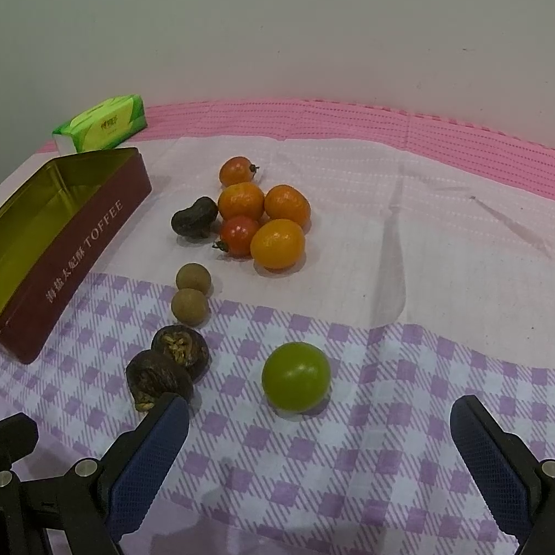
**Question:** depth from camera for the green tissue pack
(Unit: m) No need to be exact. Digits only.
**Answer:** 0.38

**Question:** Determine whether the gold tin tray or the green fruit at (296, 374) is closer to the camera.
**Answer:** green fruit

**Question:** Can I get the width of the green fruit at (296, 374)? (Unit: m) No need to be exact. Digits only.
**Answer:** 0.04

